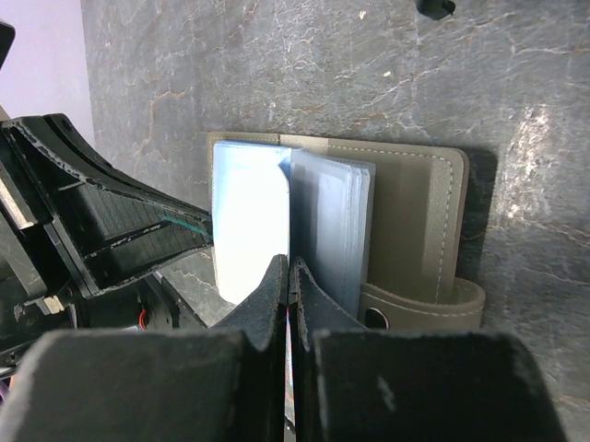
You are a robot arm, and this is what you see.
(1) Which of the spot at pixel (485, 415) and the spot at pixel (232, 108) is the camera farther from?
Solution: The spot at pixel (232, 108)
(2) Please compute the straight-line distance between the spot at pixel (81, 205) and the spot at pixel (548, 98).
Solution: 8.3 inches
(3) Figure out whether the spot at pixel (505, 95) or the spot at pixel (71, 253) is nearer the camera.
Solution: The spot at pixel (505, 95)
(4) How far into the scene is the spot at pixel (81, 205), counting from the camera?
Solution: 7.7 inches
